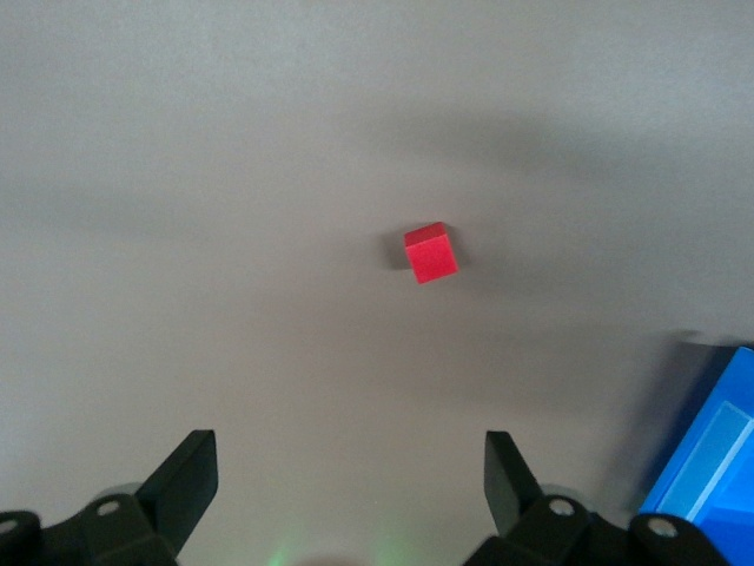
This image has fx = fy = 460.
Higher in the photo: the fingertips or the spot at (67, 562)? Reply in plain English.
In the photo, the fingertips appear higher than the spot at (67, 562).
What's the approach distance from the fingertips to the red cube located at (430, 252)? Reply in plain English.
Looks like 8.1 inches.
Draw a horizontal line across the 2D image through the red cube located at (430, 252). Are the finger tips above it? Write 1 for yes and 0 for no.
0.
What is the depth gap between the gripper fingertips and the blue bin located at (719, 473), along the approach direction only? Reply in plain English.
I'd say 9.3 inches.
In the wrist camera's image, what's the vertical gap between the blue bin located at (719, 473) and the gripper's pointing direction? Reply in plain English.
Roughly 5.0 inches down.
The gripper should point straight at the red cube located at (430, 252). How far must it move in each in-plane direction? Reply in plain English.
Jog 2.0 inches to the right and 2.9 inches up.
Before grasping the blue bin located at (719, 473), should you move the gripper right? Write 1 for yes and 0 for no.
1
